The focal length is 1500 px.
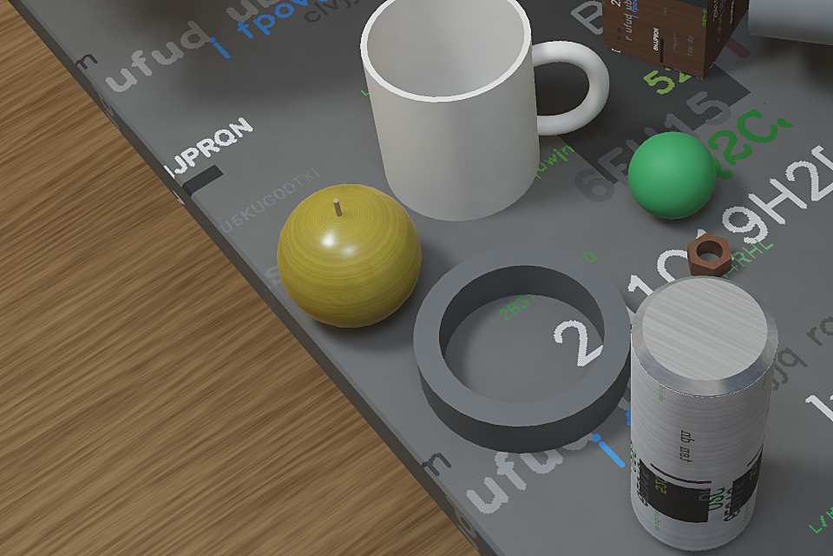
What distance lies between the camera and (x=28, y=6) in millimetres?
895

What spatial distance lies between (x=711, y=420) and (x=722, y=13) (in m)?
0.305

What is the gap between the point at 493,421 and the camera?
2.172 feet

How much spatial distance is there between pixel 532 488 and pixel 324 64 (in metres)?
0.291

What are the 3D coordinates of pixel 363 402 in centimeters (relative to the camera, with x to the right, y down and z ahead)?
(-2.5, 5.9, 71.3)

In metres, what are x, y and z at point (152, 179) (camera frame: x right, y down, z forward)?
(-0.360, -0.134, 2.046)

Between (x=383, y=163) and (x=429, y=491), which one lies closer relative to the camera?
(x=429, y=491)

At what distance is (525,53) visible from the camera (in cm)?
70.2

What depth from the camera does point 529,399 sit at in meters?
0.695

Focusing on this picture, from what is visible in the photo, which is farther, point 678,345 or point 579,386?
point 579,386

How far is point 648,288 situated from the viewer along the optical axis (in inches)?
28.48

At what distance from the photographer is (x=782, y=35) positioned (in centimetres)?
72.6

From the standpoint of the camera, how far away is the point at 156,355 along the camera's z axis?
1873 mm

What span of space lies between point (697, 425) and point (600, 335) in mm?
159

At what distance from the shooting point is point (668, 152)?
71.7 centimetres

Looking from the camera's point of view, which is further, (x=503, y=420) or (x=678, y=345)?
(x=503, y=420)

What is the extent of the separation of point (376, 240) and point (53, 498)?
1190 millimetres
